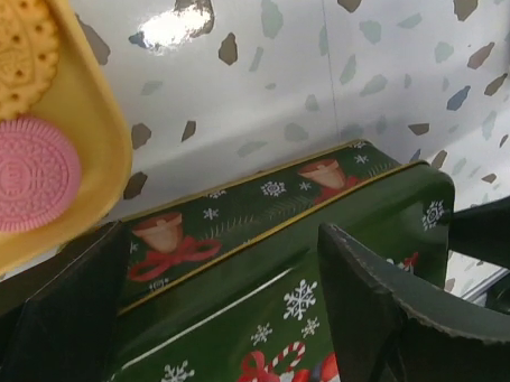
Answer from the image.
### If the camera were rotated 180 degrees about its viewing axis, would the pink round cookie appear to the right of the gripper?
yes

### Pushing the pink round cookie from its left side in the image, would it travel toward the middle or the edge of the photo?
the middle

